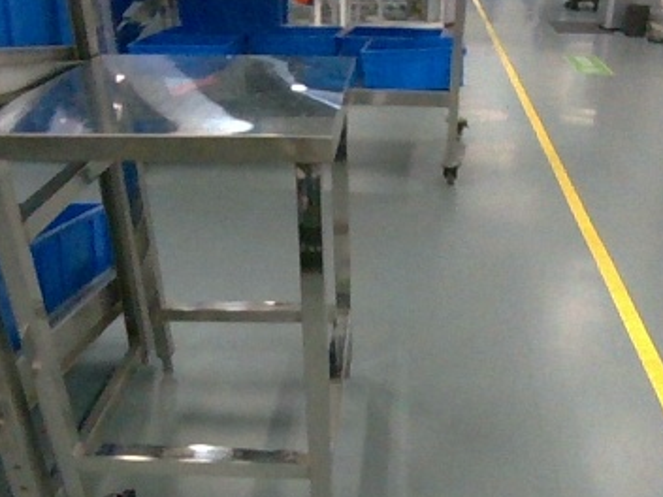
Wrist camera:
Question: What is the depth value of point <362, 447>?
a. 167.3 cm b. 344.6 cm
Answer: a.

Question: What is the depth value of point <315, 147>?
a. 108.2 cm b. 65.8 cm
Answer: a.

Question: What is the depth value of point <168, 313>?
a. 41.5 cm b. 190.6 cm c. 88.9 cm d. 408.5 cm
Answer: b.

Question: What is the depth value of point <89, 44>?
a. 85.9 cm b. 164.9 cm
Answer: b.

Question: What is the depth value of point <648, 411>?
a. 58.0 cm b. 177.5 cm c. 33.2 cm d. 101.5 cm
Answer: b.

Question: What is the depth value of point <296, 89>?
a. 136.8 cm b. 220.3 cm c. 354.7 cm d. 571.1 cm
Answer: a.

